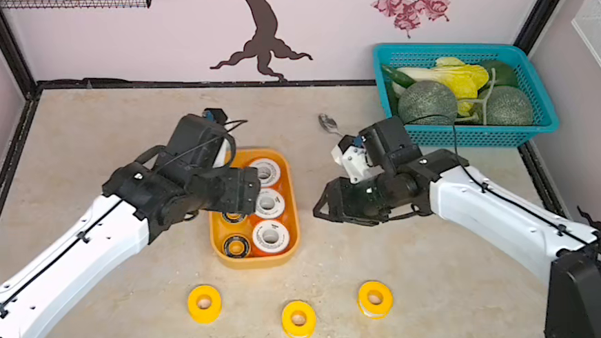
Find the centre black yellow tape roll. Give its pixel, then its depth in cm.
(238, 245), 94.4 cm
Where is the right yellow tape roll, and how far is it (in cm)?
(375, 298), 88.8 cm
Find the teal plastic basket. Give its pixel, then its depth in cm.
(544, 120), 104.4 cm
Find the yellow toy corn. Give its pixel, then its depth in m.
(466, 81), 1.109 m
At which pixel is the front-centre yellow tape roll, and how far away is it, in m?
(304, 331), 0.848 m
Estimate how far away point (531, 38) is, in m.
1.141
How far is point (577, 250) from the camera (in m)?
0.474
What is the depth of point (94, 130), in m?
1.204
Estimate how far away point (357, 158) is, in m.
0.832
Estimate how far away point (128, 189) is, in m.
0.548
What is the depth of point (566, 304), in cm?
46.3
